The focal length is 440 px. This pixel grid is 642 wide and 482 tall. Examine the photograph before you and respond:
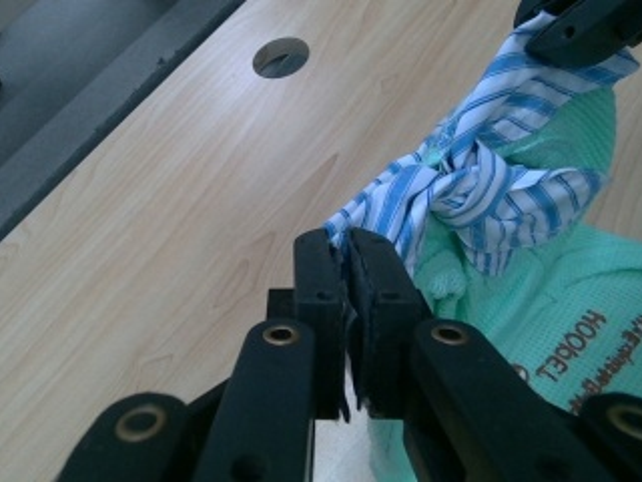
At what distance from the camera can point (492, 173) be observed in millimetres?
106

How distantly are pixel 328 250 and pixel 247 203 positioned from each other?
0.682 feet

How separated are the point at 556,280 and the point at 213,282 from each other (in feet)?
0.632

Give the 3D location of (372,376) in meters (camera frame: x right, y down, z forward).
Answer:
(0.009, 0.024, 0.077)

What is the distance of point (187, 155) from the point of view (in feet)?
1.065

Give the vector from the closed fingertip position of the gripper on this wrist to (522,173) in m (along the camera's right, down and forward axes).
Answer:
(0.049, -0.024, 0.003)

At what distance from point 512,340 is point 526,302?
20 mm

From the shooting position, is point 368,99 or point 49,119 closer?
point 368,99

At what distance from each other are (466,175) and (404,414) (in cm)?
5.6

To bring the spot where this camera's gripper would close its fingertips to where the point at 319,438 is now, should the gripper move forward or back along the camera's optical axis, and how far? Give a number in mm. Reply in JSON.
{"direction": "forward", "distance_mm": 108}

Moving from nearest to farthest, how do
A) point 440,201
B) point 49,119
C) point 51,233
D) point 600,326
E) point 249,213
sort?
point 440,201
point 600,326
point 249,213
point 51,233
point 49,119

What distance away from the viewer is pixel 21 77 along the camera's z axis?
4.215ft

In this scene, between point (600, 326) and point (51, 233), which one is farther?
point (51, 233)

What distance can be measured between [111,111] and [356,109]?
1.043 metres

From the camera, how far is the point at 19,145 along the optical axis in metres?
1.144

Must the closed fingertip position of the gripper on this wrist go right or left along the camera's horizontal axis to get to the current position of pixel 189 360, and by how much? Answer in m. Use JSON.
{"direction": "left", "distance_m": 0.080}

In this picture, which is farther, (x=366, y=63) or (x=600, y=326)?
(x=366, y=63)

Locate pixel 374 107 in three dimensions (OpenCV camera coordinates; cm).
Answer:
(3.7, -9.6, 31.4)

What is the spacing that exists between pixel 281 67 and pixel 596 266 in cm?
26.6

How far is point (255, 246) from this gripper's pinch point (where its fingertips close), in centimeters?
17.2

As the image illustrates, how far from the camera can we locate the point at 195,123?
33.9cm

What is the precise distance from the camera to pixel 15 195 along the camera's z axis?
1062 mm

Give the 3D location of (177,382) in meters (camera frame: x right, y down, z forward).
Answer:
(-0.083, 0.082, 0.245)

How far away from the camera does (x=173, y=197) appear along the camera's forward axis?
12.12 inches

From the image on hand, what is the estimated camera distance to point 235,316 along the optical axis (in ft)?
0.848

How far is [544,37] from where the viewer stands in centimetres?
10.8

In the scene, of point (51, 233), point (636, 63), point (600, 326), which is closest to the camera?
point (636, 63)
